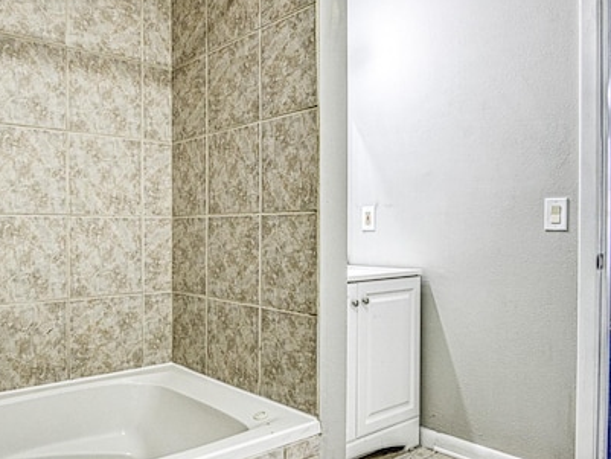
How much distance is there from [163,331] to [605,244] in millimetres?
1709

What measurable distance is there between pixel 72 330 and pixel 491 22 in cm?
212

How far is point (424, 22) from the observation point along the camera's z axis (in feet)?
8.56

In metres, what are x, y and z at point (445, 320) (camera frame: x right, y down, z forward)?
(0.63, 0.42, 2.51)

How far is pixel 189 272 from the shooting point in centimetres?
197

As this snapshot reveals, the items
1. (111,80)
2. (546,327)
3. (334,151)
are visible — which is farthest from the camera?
(546,327)

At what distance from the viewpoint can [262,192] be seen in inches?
66.5

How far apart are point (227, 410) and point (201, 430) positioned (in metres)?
0.14

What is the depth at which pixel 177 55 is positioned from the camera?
2033mm

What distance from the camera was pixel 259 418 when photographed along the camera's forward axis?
59.1 inches

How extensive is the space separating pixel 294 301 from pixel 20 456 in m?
1.01

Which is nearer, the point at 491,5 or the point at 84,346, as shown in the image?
the point at 84,346

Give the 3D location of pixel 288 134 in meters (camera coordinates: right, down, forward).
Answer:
(-0.06, -0.29, 1.62)

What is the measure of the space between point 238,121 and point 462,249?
1.24 m

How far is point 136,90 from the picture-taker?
1.94 metres

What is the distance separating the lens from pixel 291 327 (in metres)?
1.60

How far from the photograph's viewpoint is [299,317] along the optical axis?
1575 millimetres

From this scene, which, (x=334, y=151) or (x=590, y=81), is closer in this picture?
(x=334, y=151)

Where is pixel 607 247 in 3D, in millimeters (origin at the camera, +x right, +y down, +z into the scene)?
(1112, 72, 2128)

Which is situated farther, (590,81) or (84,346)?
(590,81)

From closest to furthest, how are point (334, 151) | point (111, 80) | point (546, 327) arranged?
point (334, 151)
point (111, 80)
point (546, 327)

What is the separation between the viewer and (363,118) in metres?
2.85

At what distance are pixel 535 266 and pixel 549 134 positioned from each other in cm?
52
